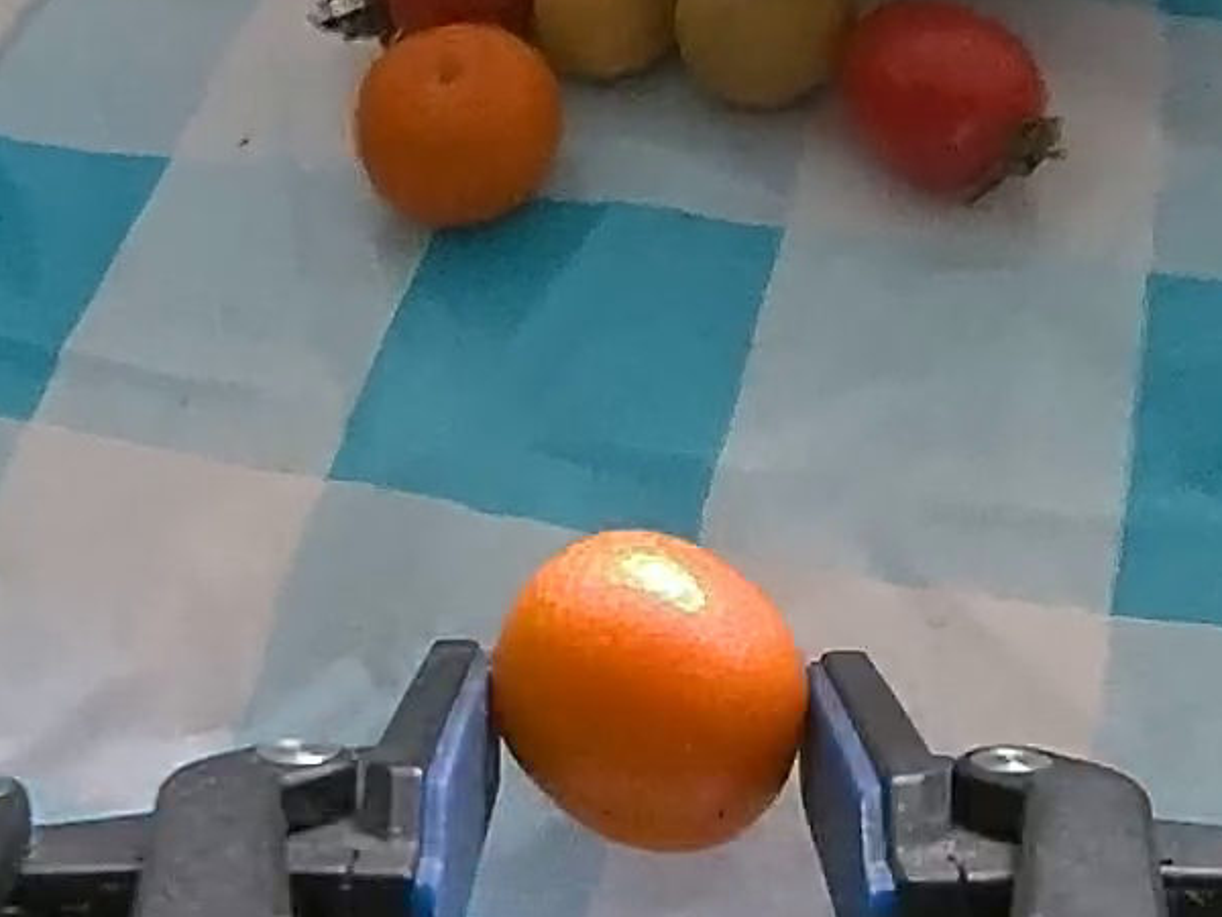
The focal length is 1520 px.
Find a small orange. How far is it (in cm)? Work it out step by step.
Position in the image: (648, 687)
Endpoints: (533, 572), (769, 808)
Apparent size = sqrt((769 - 533)^2 + (808 - 572)^2) = 334 px
Physical size: about 3.1 cm
Distance = focal length * physical size / apparent size = 1520 * 3.1 / 334 = 14.1 cm
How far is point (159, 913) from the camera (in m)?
0.076
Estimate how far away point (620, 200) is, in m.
0.242
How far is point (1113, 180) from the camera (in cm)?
22.9
